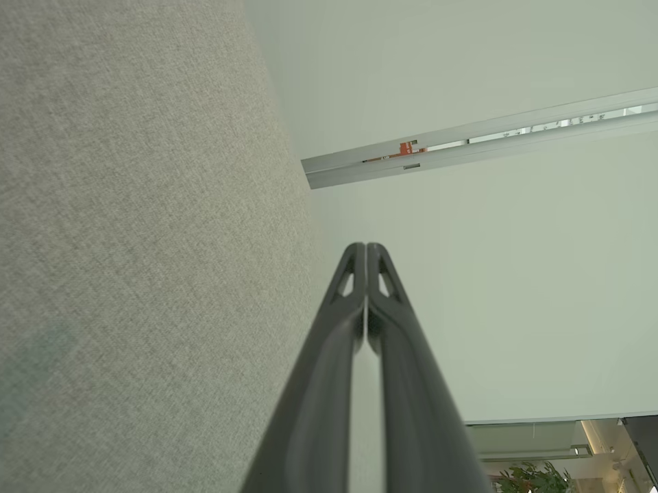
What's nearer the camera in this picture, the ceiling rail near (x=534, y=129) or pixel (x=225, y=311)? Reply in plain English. Depth-wise, of the ceiling rail near (x=534, y=129) and pixel (x=225, y=311), the nearer is pixel (x=225, y=311).
